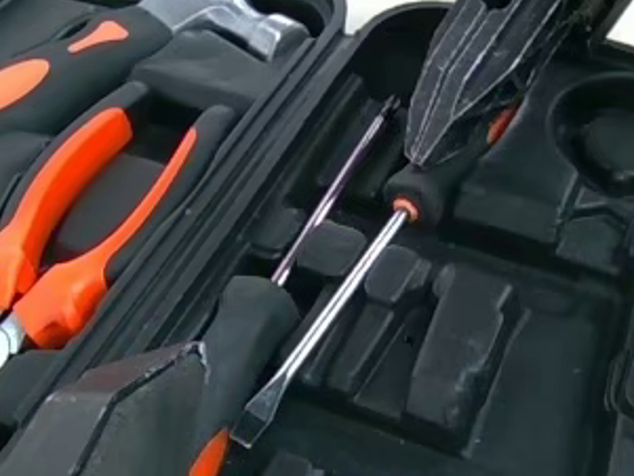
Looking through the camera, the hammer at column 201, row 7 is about 34cm away.
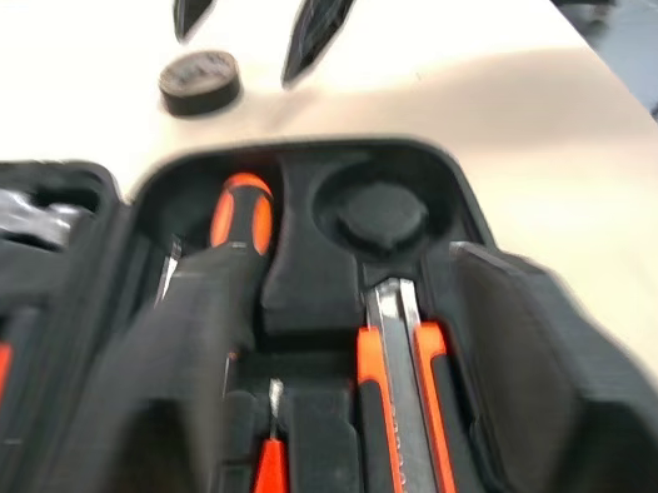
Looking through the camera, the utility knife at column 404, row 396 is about 15cm away.
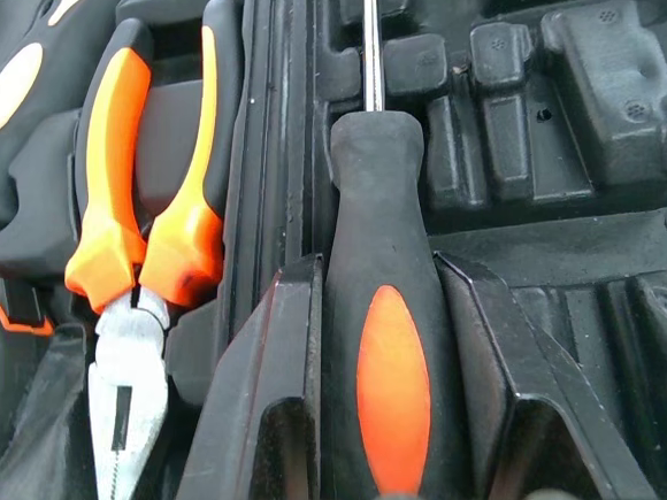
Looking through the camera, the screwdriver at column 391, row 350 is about 7cm away.
